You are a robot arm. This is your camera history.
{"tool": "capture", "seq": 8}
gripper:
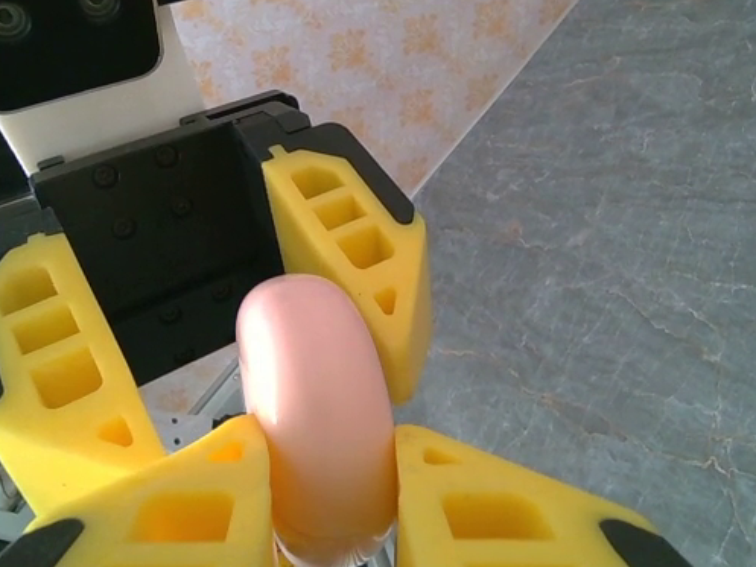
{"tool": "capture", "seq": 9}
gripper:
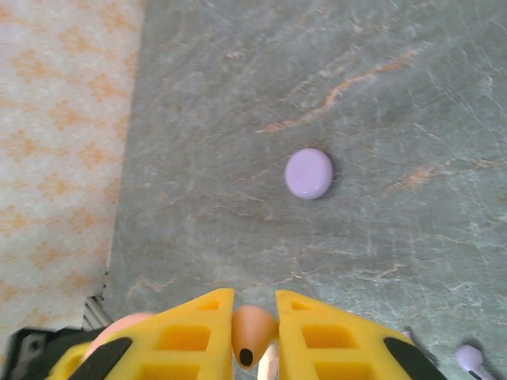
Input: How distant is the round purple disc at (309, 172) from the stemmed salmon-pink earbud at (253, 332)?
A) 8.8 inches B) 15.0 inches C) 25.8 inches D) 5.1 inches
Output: A
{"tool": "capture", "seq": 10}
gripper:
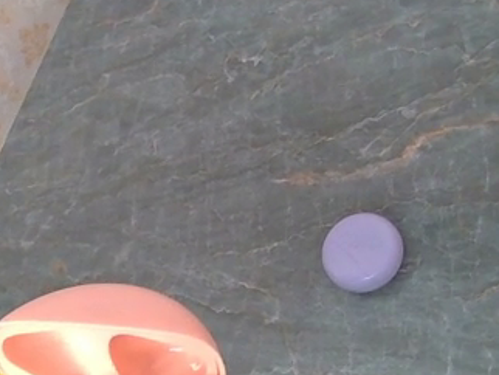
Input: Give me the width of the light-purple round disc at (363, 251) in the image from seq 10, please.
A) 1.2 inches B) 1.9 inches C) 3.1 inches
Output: B
